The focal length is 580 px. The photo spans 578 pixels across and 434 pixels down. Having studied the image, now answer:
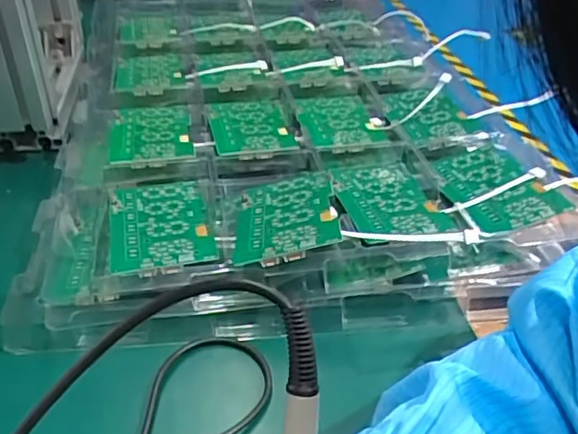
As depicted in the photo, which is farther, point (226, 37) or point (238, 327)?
point (226, 37)

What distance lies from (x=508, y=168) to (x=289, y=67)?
0.334m

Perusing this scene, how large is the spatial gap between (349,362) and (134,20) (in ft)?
2.223

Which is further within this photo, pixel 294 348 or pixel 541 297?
pixel 541 297

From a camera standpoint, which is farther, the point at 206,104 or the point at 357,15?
the point at 357,15

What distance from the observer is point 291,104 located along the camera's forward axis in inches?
26.99

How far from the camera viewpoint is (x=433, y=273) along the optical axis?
0.474 metres

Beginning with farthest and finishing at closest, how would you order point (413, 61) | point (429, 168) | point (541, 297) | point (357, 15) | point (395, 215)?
point (357, 15)
point (413, 61)
point (429, 168)
point (395, 215)
point (541, 297)

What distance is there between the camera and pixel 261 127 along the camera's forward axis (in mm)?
635

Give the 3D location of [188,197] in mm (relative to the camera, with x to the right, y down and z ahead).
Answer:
(-92, -18, 535)

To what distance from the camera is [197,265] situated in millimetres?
431

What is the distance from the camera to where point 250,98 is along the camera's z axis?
0.694 meters

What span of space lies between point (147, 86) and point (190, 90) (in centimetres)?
5.3

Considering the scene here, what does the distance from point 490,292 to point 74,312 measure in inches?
12.69

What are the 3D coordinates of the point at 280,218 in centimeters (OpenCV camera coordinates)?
(-0.7, 0.2, 47.3)

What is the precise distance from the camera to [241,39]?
2.774 feet

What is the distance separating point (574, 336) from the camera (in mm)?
340

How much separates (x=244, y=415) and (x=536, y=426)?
0.181m

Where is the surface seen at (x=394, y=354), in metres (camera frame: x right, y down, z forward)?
(0.080, 0.104, 0.442)

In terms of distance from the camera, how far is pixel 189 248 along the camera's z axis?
0.460 metres

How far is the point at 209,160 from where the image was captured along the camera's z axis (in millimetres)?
571

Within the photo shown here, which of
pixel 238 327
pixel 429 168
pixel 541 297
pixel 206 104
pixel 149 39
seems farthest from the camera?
pixel 149 39

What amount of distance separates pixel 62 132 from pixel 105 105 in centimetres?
6.3
